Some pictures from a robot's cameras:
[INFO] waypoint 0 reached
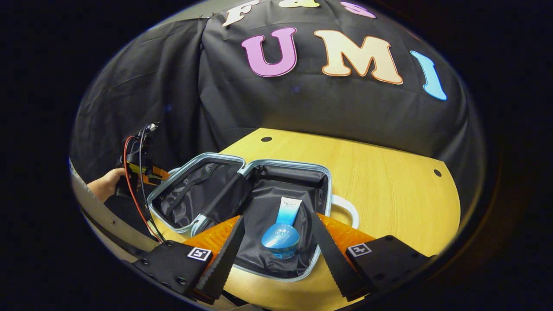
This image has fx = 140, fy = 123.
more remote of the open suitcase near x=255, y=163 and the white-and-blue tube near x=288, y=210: the open suitcase
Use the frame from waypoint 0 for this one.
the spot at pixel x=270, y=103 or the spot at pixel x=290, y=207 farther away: the spot at pixel x=270, y=103
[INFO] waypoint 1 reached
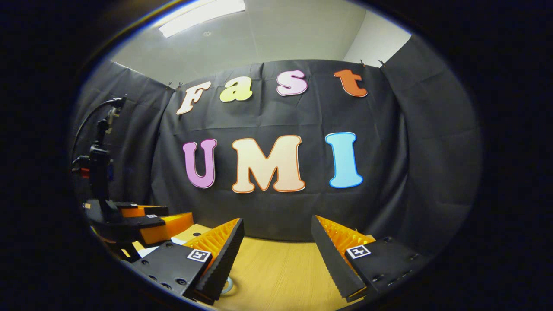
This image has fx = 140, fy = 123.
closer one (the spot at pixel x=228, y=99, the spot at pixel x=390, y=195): the spot at pixel x=390, y=195
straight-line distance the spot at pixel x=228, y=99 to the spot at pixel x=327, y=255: 0.929 meters
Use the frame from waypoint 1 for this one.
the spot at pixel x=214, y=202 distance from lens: 0.667 meters
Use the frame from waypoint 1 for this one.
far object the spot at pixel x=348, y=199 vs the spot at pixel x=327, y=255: the spot at pixel x=348, y=199
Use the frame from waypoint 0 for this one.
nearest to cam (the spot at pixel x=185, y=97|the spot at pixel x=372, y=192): the spot at pixel x=372, y=192
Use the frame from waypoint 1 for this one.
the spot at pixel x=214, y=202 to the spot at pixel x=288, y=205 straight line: 0.398 meters
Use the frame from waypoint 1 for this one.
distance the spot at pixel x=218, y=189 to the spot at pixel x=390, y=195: 0.955 meters
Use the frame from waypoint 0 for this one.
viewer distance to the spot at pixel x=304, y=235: 0.229 meters
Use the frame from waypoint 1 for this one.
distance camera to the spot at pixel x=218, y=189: 0.667 meters
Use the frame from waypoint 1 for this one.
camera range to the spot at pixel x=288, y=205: 0.611 meters
